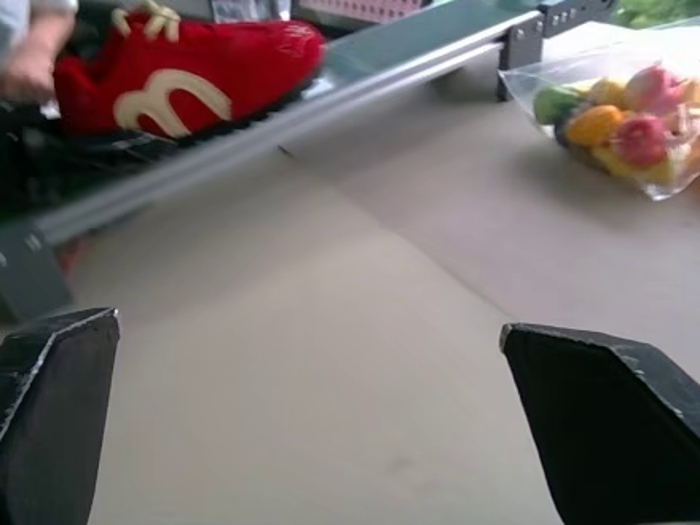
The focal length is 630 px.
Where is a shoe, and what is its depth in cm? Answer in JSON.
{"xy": [173, 77], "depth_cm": 45.4}
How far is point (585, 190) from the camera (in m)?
0.453
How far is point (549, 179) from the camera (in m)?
0.474
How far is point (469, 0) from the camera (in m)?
0.614
